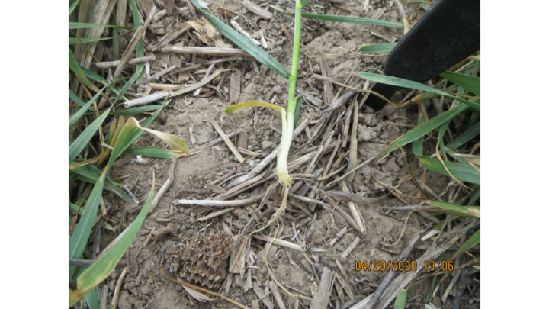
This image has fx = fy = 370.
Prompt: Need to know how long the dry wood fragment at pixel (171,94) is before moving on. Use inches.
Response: 3.3 inches

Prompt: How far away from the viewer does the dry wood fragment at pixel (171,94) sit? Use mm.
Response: 309 millimetres

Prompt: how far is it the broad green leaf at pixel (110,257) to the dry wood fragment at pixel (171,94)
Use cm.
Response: 14.0 centimetres

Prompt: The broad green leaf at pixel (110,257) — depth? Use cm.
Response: 23.1 centimetres

